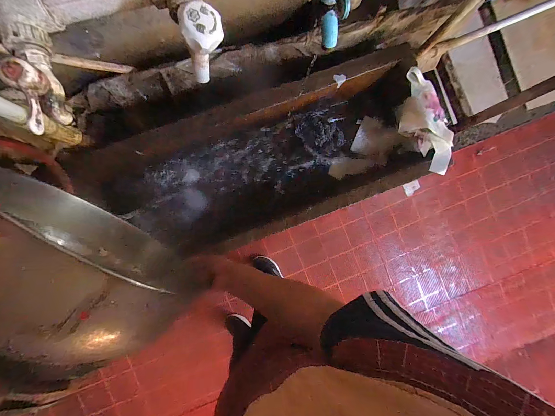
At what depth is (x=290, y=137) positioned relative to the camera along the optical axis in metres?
0.762

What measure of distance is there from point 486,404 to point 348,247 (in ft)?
4.034

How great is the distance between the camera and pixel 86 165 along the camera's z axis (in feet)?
2.110

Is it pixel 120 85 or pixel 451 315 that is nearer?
pixel 120 85

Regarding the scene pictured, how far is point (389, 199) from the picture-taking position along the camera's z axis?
1.308 meters

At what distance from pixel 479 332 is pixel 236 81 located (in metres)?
2.031

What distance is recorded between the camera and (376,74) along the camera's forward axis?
2.309 feet

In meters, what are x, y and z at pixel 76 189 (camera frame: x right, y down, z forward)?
(-0.549, -0.051, 0.641)

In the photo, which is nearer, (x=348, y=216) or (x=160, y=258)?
(x=160, y=258)

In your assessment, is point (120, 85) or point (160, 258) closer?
point (160, 258)

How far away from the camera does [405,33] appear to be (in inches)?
28.51

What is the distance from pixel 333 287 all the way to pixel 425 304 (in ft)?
2.017

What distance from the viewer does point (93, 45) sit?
0.593 metres

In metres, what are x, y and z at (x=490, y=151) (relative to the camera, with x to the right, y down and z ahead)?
(1.187, -0.317, 1.311)

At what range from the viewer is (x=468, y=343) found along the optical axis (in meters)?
1.461

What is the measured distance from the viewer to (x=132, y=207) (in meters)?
0.708

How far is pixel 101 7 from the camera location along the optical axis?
28.9cm

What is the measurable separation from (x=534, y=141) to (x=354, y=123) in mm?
1528

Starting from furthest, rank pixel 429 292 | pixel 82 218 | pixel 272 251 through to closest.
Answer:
pixel 429 292
pixel 272 251
pixel 82 218

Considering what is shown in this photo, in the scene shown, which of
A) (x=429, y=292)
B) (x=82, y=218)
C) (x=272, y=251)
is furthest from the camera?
(x=429, y=292)

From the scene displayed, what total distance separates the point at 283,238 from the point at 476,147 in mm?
1231

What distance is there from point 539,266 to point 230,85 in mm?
2055

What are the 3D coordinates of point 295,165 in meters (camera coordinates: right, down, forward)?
(0.060, -0.138, 0.764)
